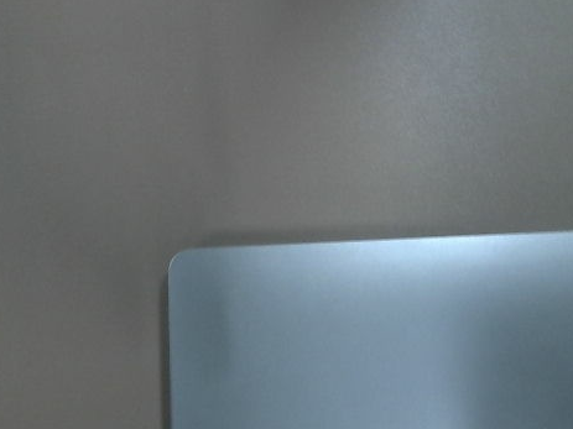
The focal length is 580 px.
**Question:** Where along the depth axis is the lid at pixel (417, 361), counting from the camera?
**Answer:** roughly 25.7 cm

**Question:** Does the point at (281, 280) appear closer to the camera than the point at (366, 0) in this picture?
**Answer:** yes

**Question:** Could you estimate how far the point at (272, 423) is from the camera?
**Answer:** roughly 24.9 cm

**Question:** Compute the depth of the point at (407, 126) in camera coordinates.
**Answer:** roughly 28.9 cm

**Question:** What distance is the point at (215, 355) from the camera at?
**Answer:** roughly 25.5 cm

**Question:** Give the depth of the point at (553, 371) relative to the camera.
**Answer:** roughly 25.8 cm

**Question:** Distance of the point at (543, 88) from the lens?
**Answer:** roughly 29.6 cm

